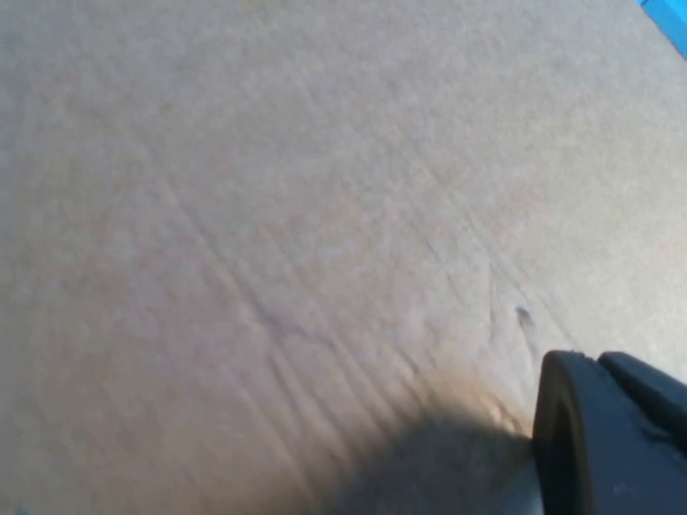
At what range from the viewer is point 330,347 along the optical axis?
10.3 cm

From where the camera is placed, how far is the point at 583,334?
13.2 centimetres

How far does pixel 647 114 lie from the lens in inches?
7.58

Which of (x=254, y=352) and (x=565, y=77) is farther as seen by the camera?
(x=565, y=77)

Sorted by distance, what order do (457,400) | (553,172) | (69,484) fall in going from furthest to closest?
(553,172), (457,400), (69,484)

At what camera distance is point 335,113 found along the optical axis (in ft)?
0.425

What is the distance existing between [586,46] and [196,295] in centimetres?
15.2

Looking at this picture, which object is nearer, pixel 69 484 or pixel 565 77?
pixel 69 484

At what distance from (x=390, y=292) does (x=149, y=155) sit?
0.046m

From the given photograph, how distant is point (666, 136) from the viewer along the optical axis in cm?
19.1

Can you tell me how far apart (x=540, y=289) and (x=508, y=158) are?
0.111 ft

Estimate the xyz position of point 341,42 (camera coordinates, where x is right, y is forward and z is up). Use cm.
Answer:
(-0.1, 14.1, 4.8)

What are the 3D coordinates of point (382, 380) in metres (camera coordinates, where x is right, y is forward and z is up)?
(0.006, 0.104, -0.019)

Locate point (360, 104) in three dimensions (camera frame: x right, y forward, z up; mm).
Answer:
(3, 134, 33)

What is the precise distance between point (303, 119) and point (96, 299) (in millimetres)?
54

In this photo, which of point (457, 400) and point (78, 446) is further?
point (457, 400)

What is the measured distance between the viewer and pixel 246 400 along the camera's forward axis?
0.092 meters

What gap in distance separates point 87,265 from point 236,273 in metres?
0.022

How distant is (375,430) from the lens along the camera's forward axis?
0.100m

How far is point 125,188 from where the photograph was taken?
10.0 cm

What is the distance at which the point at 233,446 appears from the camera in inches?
3.47

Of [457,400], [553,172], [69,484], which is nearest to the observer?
[69,484]
